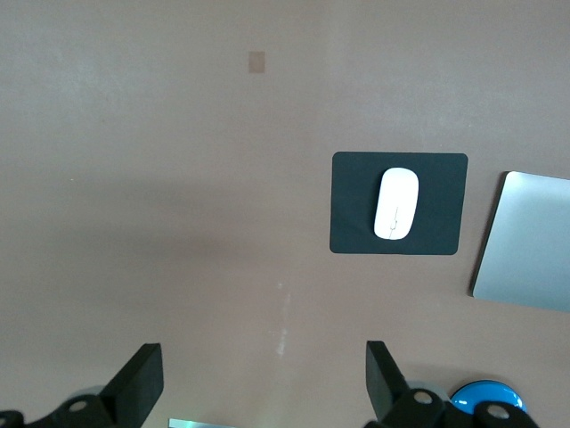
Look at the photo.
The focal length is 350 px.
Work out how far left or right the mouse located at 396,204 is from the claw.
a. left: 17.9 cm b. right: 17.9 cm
b
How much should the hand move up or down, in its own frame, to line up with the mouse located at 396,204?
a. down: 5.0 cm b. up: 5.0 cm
b
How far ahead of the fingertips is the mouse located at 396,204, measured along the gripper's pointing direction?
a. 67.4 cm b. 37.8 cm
b
